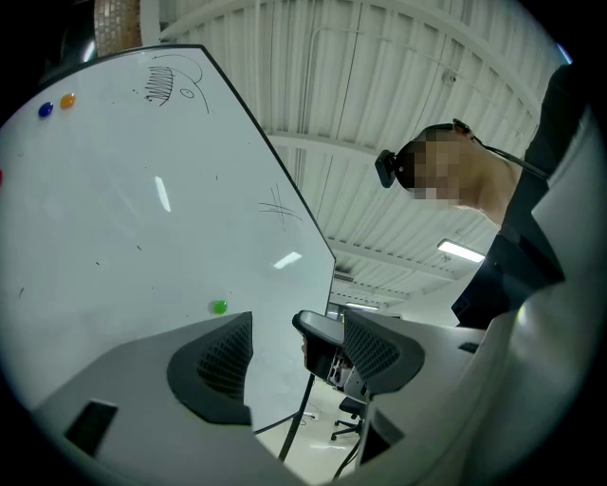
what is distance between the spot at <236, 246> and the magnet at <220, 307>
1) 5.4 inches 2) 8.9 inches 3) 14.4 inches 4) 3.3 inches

1

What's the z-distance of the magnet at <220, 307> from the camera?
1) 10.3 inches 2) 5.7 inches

1

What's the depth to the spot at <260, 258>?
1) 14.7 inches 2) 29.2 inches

1

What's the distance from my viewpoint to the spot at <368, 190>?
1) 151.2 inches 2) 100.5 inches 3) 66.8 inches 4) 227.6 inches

3

